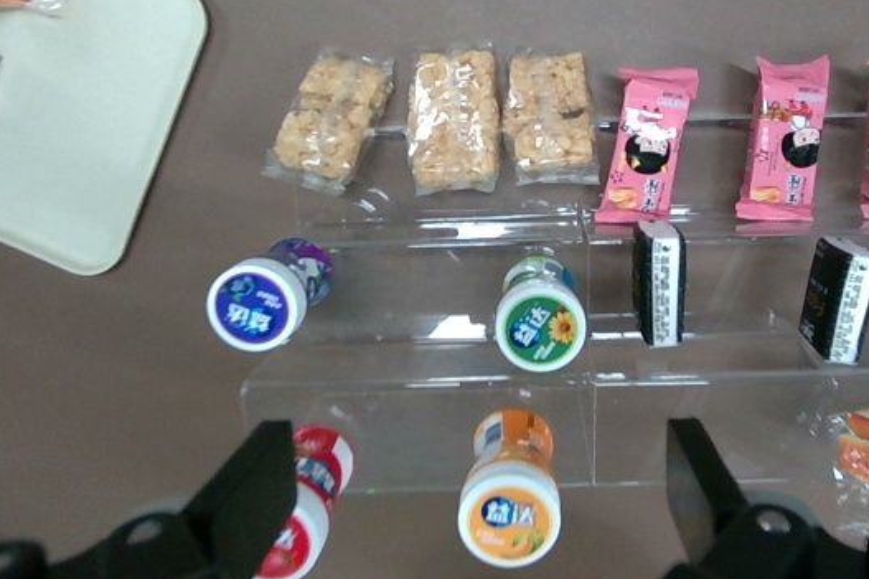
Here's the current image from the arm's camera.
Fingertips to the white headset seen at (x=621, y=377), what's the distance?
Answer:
not visible
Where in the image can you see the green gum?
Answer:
(x=540, y=320)
